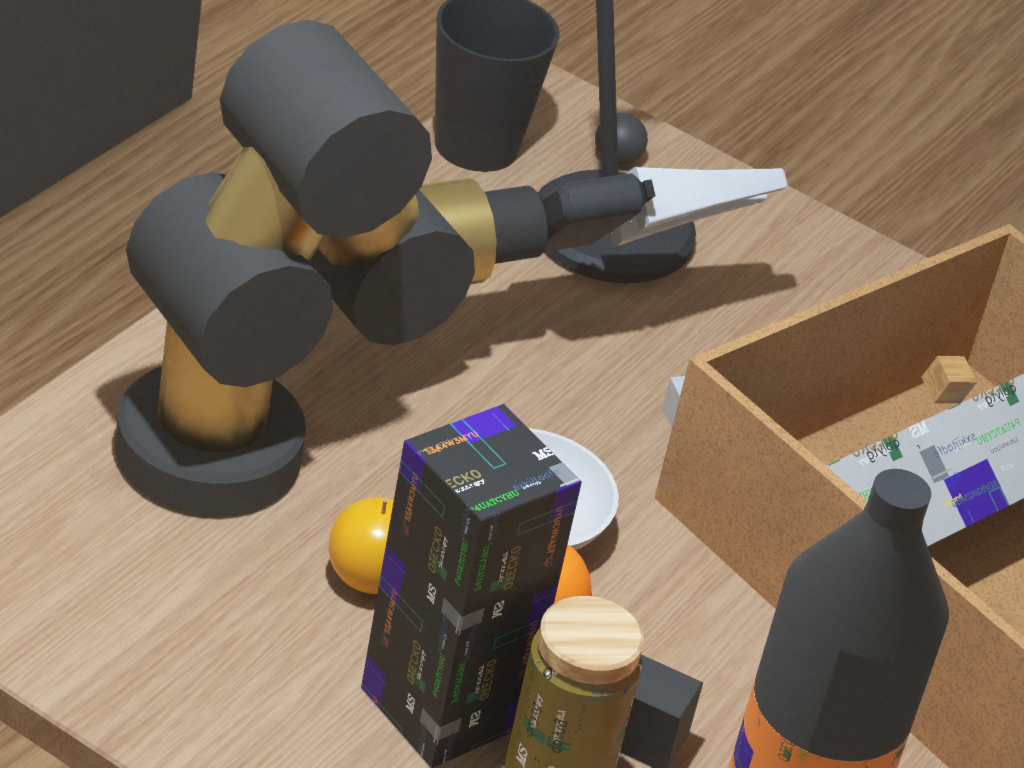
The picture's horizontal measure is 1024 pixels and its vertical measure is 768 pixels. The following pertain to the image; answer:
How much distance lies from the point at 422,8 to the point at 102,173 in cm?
57.9

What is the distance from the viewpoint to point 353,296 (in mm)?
1864

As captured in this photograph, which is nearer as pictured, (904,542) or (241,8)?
(904,542)

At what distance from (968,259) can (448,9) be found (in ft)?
1.414

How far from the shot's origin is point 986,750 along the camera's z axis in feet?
5.726

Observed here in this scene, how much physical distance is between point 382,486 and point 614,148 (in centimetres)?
33.8

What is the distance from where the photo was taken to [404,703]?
1.714 m

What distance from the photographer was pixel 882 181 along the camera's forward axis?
369.4 cm

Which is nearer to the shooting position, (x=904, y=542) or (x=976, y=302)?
(x=904, y=542)

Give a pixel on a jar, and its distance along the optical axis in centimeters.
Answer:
[577,687], 163.2 centimeters

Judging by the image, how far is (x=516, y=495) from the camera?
160.4 cm

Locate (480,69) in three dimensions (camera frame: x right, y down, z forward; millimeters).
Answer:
(-23, -226, 2102)

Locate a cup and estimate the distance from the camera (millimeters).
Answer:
(489, 78), 2106 millimeters

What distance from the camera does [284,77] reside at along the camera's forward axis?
5.671ft

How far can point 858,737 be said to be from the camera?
5.056 ft

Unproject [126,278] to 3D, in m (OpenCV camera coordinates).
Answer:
(-0.436, -0.119, 3.314)

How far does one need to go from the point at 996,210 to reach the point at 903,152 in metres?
0.149

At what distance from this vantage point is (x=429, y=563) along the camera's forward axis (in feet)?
5.391

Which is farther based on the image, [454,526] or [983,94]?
[983,94]
